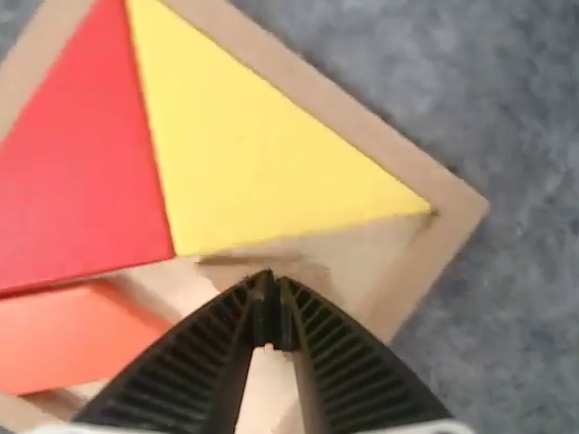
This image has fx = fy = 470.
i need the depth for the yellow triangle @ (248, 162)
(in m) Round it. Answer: Around 0.12m.
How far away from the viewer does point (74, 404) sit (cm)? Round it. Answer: Around 13cm.
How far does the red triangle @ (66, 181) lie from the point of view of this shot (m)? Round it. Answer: Around 0.11m.
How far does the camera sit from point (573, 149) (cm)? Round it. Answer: Around 13cm.
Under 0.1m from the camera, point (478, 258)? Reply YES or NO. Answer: NO.
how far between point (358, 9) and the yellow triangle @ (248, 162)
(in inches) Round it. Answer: Around 2in.
